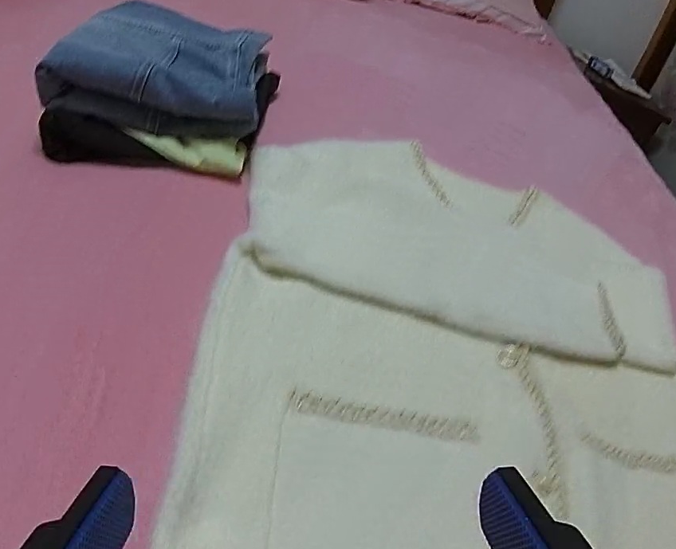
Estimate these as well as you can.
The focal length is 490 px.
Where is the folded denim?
The folded denim is on top of a stack of other folded clothes on the bed.
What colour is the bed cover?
The bed cover is pink.
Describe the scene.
A fuzzy cream cardigan with braided trim lies on a bed with a pink cover, its sleeves folded across the front. A stack of folded clothes with denim on top sits behind it to the left. Two dark gripper tips show at the bottom, and a small dark table stands beside the bed at the upper right.
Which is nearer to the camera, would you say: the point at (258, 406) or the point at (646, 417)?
point at (258, 406)
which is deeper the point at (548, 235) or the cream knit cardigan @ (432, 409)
point at (548, 235)
